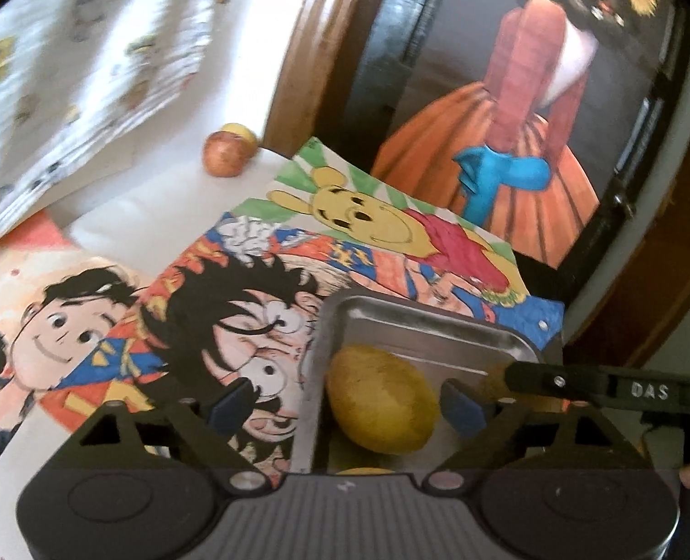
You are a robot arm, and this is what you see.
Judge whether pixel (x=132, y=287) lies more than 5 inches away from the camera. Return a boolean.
True
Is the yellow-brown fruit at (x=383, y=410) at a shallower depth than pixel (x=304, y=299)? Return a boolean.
True
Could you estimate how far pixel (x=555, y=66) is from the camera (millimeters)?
Approximately 539 millimeters
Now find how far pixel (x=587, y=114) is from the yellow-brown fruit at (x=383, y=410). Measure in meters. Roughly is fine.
Approximately 0.86 meters
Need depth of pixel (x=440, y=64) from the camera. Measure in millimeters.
Approximately 582 millimeters
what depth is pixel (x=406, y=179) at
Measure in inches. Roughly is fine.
Approximately 29 inches
